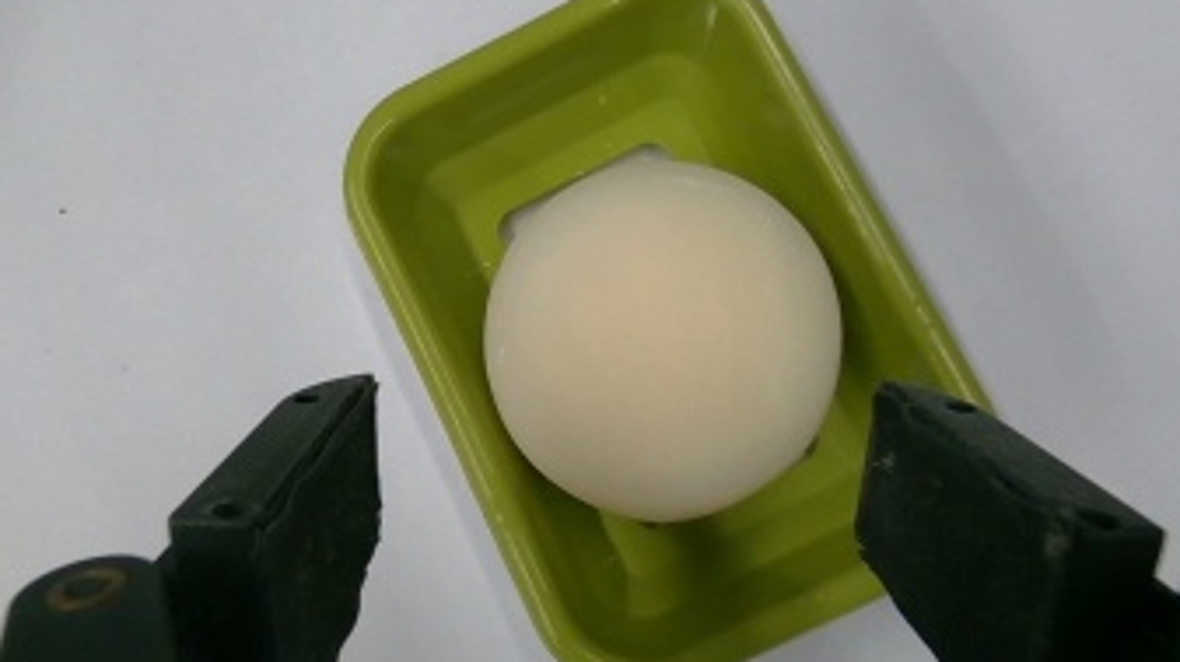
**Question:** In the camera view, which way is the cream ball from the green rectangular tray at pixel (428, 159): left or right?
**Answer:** Right.

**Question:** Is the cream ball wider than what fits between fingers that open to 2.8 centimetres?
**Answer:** Yes.

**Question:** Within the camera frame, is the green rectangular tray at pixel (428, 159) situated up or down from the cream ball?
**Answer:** Up.

